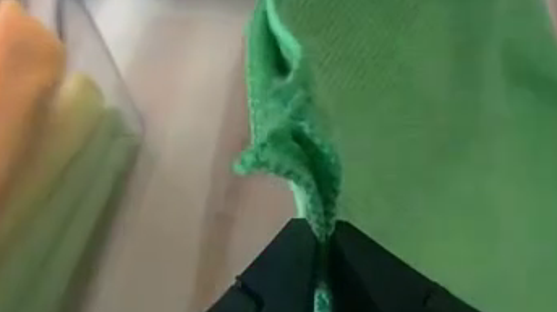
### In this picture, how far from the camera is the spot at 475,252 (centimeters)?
20.4 cm or so.

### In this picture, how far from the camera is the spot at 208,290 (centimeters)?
24.2 cm or so.

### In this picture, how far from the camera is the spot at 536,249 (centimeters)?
20.9 cm or so.

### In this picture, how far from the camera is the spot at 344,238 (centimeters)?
9.5 cm or so.

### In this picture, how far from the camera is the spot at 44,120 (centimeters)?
21.4 cm or so.

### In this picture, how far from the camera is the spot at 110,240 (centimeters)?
26.8 cm or so.

